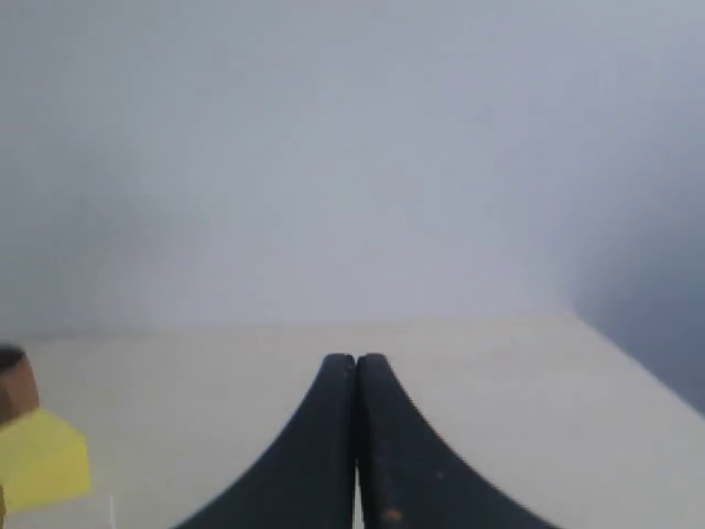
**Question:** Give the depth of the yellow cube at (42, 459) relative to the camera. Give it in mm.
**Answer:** roughly 379 millimeters

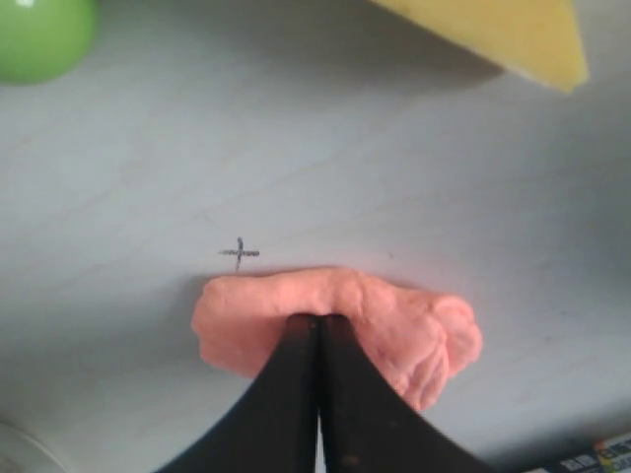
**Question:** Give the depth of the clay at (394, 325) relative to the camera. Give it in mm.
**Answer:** roughly 107 millimeters

